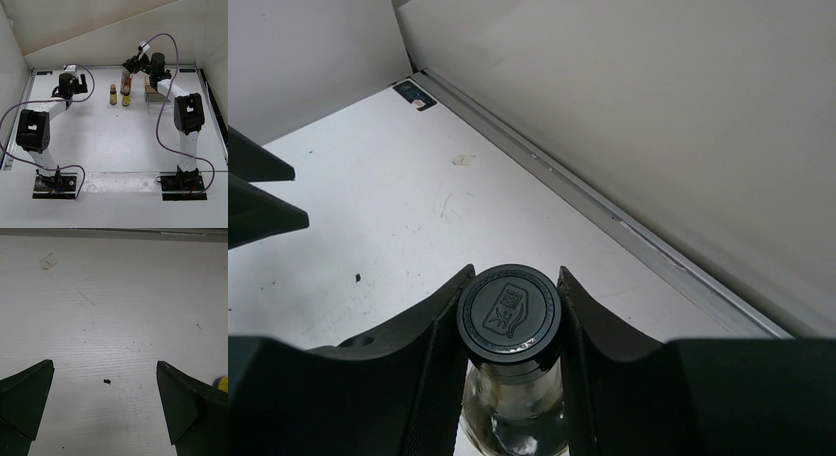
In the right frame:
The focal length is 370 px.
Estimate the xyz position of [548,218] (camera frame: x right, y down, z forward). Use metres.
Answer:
(0.020, -0.019, 0.451)

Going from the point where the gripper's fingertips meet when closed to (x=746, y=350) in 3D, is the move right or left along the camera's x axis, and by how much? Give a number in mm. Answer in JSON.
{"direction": "right", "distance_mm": 26}

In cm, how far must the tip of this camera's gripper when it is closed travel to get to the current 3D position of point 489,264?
27.1

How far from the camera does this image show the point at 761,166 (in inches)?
11.38

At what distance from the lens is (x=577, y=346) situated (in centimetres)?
8.0

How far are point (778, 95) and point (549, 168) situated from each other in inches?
12.12

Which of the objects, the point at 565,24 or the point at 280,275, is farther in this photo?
the point at 280,275

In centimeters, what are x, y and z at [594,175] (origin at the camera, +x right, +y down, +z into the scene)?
(8.0, -7.5, 48.2)

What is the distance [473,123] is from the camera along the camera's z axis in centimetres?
58.3

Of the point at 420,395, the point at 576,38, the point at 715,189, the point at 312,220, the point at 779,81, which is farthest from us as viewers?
the point at 312,220

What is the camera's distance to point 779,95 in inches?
9.82

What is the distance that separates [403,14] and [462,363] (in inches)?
28.53

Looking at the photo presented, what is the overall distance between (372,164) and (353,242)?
0.467ft

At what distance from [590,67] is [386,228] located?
0.303 meters

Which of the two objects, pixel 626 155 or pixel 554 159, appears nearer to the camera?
pixel 626 155

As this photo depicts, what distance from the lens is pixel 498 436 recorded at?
0.147 meters

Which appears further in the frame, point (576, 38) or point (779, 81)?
point (576, 38)

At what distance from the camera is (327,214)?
1.596ft

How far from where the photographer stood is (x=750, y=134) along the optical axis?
0.922 ft

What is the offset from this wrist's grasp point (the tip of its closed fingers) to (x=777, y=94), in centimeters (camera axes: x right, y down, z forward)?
(17.3, -11.1, 10.1)

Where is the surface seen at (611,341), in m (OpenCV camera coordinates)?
(0.016, 0.022, 0.077)

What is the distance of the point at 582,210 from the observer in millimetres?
459

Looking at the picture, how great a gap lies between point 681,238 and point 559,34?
0.255m

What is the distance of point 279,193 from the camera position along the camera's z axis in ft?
1.704

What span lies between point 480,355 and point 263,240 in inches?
19.48

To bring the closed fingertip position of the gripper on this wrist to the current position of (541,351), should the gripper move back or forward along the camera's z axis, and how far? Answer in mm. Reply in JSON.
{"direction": "back", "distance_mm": 50}

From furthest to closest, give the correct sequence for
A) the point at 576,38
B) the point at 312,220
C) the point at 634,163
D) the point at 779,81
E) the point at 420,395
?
the point at 312,220, the point at 634,163, the point at 576,38, the point at 779,81, the point at 420,395
